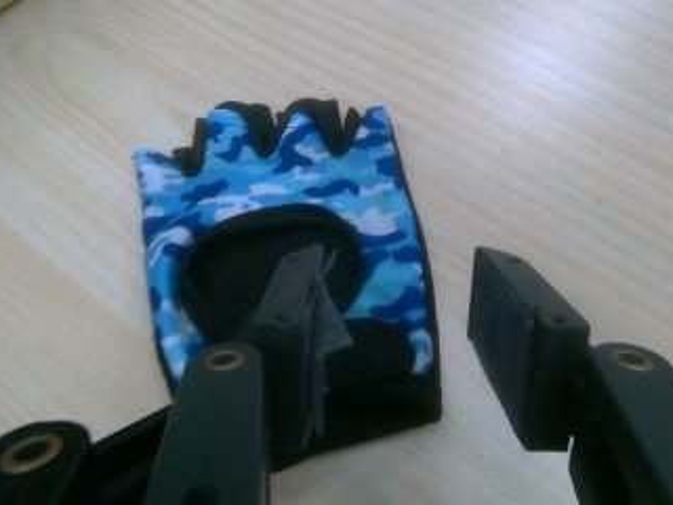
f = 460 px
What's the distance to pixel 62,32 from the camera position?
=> 19.8 cm
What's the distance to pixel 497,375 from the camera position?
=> 8.3 cm
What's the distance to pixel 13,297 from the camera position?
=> 14.9 cm
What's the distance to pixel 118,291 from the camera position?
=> 14.9 cm
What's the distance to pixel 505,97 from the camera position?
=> 18.4 cm
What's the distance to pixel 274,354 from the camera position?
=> 7.1 cm
